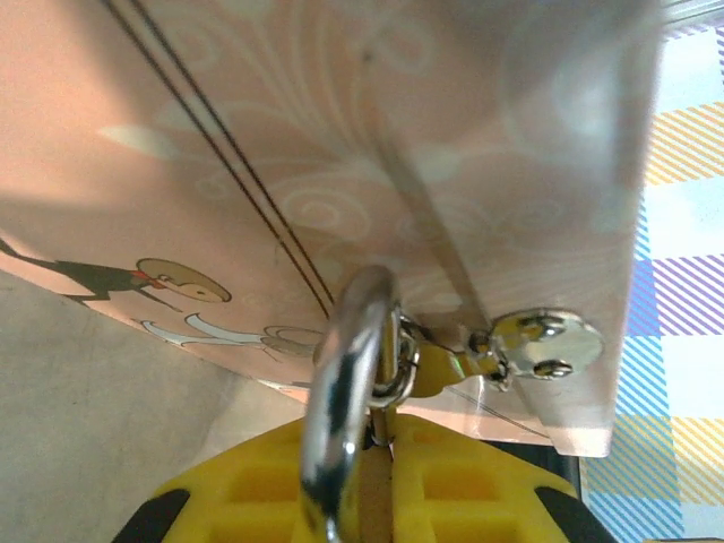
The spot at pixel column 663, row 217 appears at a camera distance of 51 cm.
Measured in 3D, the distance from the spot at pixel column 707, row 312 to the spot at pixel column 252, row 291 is 58 cm.
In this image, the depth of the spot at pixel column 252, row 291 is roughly 7 cm.
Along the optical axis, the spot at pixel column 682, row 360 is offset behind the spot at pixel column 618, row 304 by 43 cm.
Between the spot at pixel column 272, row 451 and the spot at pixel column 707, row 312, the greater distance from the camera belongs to the spot at pixel column 707, row 312.
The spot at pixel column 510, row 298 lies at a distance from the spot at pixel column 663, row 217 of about 57 cm.
